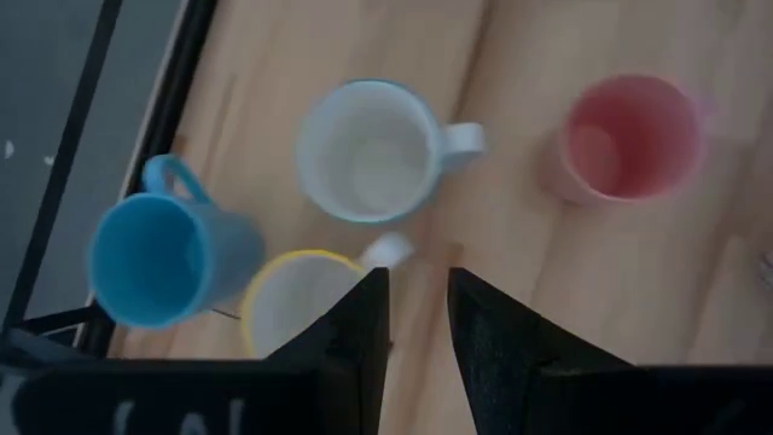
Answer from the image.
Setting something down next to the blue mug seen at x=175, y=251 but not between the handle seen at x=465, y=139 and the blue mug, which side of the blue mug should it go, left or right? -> left
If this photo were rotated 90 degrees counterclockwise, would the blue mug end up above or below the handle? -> below
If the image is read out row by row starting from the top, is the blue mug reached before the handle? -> no
